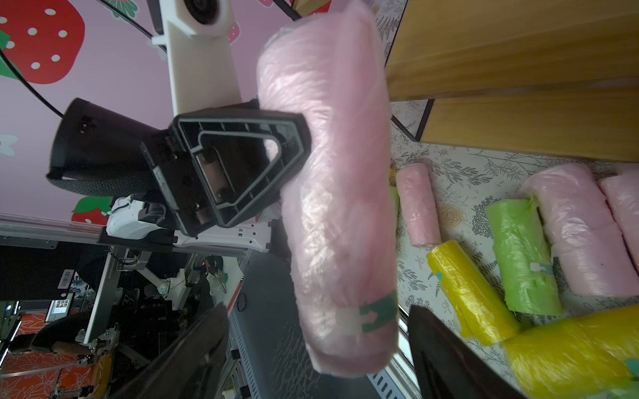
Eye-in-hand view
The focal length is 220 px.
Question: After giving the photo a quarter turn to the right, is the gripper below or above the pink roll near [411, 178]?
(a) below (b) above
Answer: (b) above

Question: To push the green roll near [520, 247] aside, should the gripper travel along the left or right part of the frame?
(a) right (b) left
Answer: (a) right

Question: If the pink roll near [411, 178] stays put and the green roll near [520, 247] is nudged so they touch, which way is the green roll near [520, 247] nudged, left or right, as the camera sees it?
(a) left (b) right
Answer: (a) left

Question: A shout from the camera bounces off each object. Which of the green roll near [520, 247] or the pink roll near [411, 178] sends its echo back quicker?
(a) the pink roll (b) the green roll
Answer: (b) the green roll

